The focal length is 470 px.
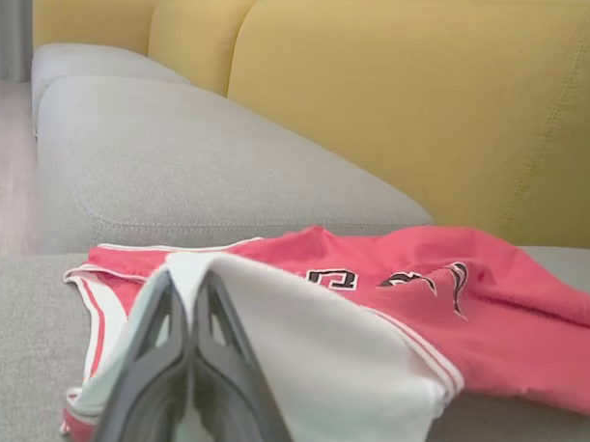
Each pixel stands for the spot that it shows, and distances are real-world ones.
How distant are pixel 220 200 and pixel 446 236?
0.878ft

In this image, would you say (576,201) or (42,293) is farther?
(576,201)

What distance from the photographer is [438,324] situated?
320mm

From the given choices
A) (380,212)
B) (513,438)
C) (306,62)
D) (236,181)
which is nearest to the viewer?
(513,438)

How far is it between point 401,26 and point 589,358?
0.75m

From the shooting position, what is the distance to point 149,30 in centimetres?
248.1

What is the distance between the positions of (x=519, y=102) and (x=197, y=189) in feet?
1.52

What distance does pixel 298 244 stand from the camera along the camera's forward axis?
426 millimetres

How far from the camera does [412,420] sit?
0.492ft

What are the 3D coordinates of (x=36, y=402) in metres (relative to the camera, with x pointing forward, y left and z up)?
(0.196, 0.119, -0.085)

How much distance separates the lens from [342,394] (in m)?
0.14

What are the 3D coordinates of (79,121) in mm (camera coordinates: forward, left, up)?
(840, 401, 191)

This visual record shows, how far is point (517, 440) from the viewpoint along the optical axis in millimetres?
256

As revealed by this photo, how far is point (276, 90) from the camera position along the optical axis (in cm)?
132.2

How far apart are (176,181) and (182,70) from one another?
1518 millimetres

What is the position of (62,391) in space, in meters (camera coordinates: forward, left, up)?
(0.207, 0.111, -0.083)

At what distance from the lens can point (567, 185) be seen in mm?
757

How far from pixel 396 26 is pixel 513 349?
0.77 meters

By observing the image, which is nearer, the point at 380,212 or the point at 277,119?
the point at 380,212

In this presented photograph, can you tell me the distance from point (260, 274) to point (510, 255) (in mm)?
393

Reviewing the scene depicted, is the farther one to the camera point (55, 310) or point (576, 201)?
point (576, 201)

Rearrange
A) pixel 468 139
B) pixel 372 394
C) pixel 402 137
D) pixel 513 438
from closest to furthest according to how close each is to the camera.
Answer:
pixel 372 394 < pixel 513 438 < pixel 468 139 < pixel 402 137

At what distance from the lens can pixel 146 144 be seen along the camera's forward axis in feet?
2.34
